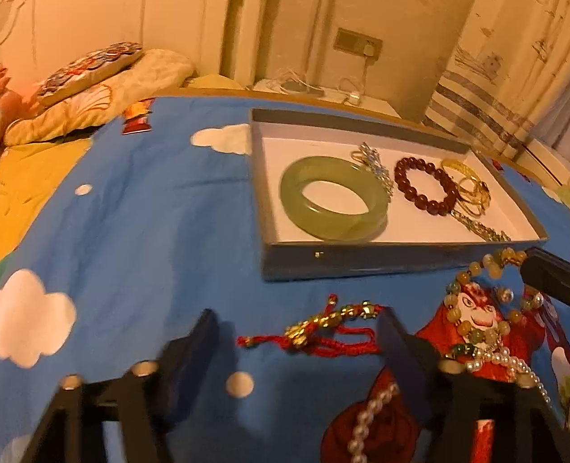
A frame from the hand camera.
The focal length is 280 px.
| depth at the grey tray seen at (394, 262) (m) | 0.158 |
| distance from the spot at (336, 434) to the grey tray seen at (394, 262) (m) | 0.103 |
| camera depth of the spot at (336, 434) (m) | 0.099 |
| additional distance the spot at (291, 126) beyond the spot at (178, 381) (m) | 0.193 |
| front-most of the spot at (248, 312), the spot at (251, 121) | spot at (248, 312) |
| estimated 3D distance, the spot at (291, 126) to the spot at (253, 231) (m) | 0.137 |
